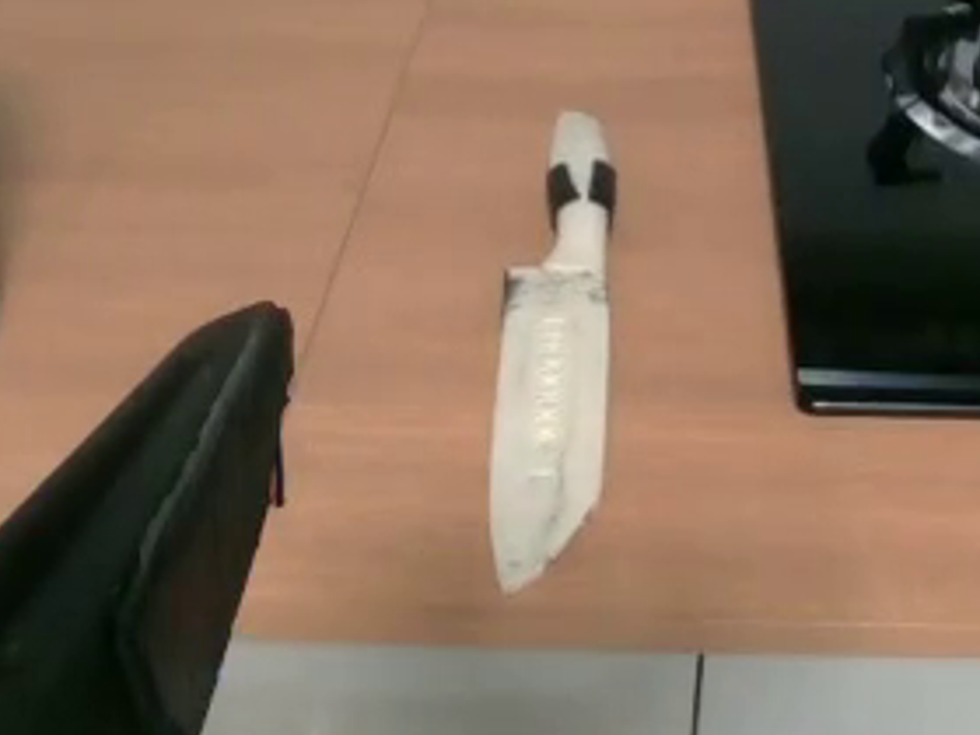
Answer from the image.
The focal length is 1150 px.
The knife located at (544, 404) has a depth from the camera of 44.1cm.
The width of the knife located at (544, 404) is 4.4cm.
